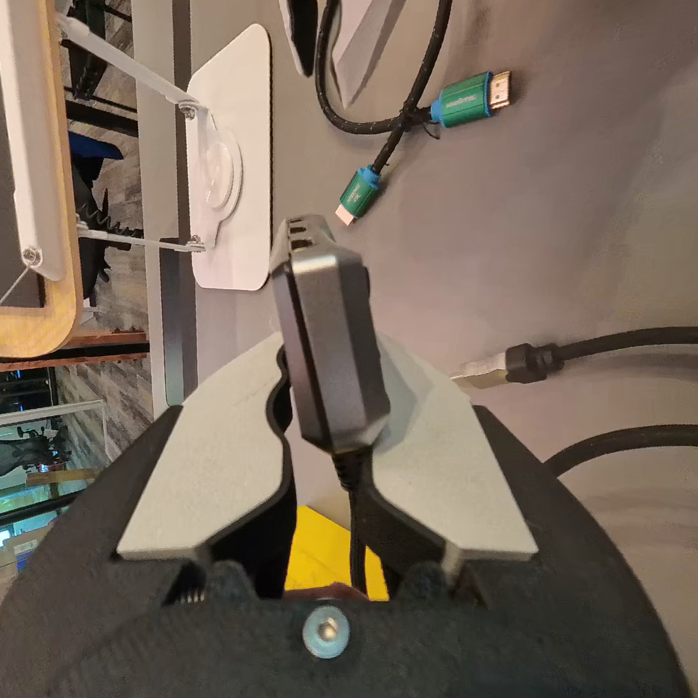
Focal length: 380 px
Which is the closer of the two, the switch at (x=325, y=341) or the grey table at (x=611, y=219)?
Options: the grey table | the switch
the switch

the depth at point (x=210, y=406)?
Options: 16.7 cm | 9.0 cm | 4.9 cm
9.0 cm

Under 10 cm from the camera, point (x=596, y=304)?
Options: No | Yes
No

depth from camera for point (x=69, y=220)
Options: 27.5 cm | 18.8 cm | 12.9 cm
27.5 cm

Along the camera's viewing axis, how much farther is point (x=480, y=33) than point (x=341, y=480)?
Options: 6.8 cm | 11.0 cm
11.0 cm

